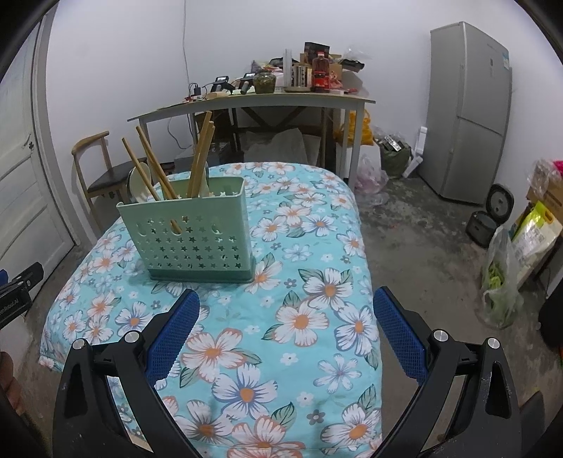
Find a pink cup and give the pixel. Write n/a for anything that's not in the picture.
n/a
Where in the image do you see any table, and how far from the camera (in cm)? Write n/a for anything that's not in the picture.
(317, 268), 32 centimeters
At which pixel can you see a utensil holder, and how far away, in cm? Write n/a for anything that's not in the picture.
(190, 236), 26 centimeters
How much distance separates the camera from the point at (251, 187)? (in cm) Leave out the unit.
53
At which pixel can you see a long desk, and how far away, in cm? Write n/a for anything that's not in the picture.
(253, 102), 75 centimeters
